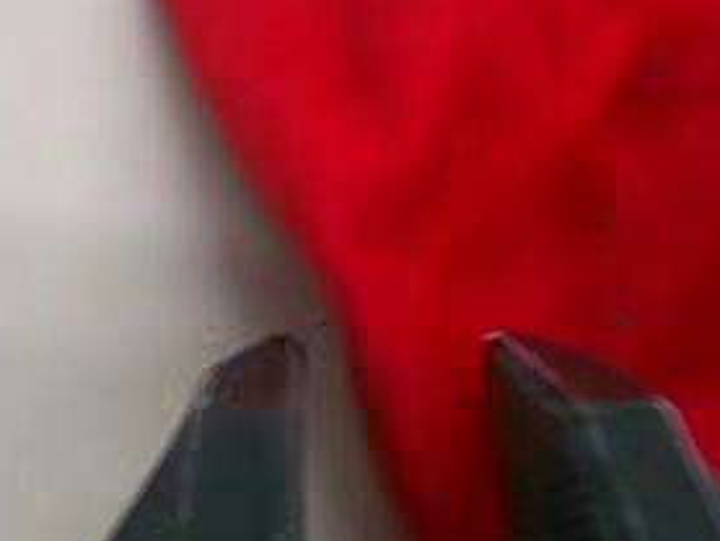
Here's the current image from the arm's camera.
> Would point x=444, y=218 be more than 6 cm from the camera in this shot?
yep
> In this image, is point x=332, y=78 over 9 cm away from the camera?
yep
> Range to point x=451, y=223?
approx. 11.6 cm
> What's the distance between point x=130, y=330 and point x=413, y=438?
approx. 3.9 cm
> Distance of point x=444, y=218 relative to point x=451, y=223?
approx. 0.1 cm
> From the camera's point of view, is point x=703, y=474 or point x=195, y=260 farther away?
point x=195, y=260
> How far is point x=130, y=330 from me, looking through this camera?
approx. 11.7 cm
